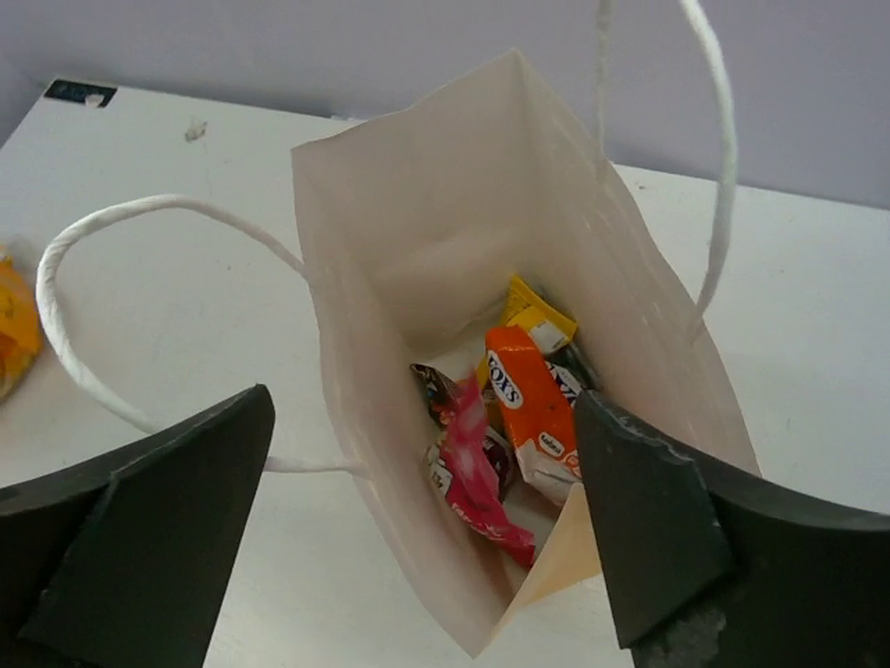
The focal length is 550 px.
When the crinkled orange snack bag at pixel (536, 409) and the paper bag at pixel (452, 194) are compared, the object closer to the robot's fingertips is the paper bag.
Along the image's vertical axis, the yellow packet at pixel (551, 330) is displaced from the paper bag at pixel (452, 194) in this direction: down.
From the yellow packet at pixel (551, 330), the jaws are off to the left as seen in the photo.
